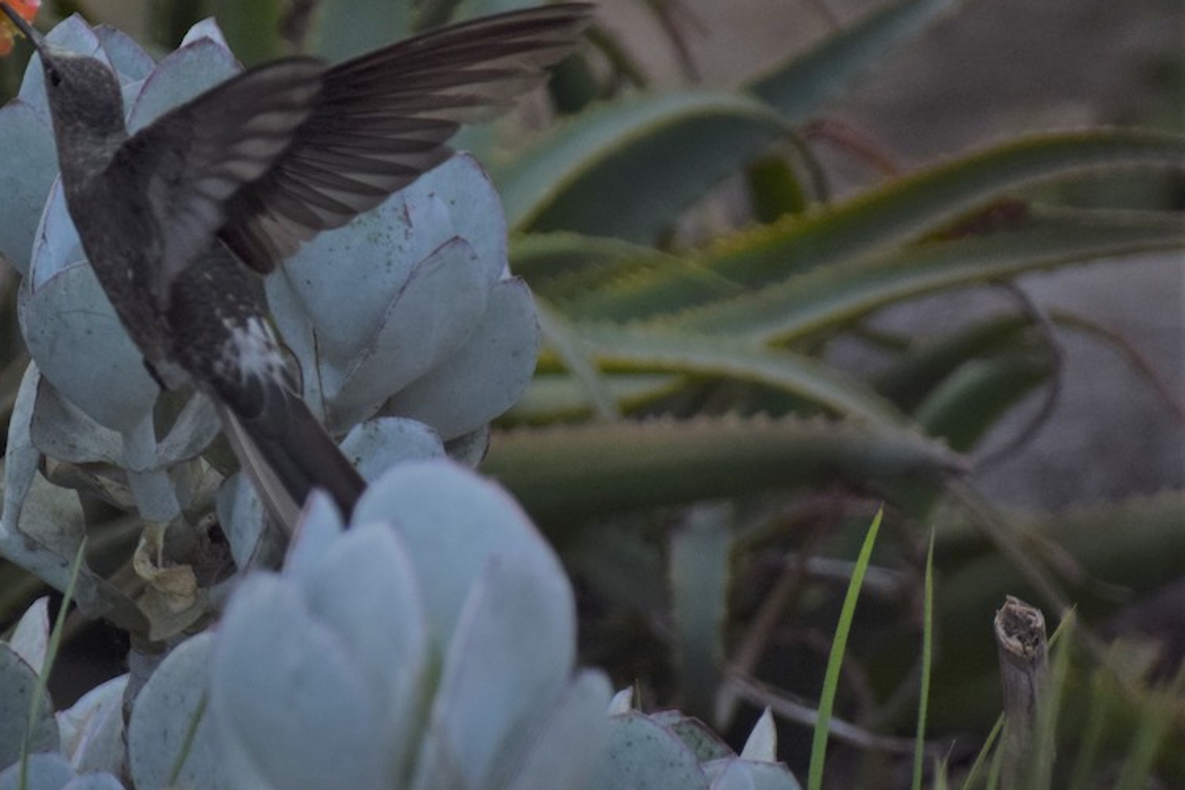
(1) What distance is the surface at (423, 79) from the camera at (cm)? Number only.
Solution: 105.4
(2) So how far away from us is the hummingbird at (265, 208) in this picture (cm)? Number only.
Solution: 107.4
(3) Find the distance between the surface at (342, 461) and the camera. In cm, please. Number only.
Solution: 101.3
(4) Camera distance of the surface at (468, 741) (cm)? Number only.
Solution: 79.0
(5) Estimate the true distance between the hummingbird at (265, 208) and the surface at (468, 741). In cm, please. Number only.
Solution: 32.3
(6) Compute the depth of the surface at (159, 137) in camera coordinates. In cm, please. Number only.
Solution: 104.6
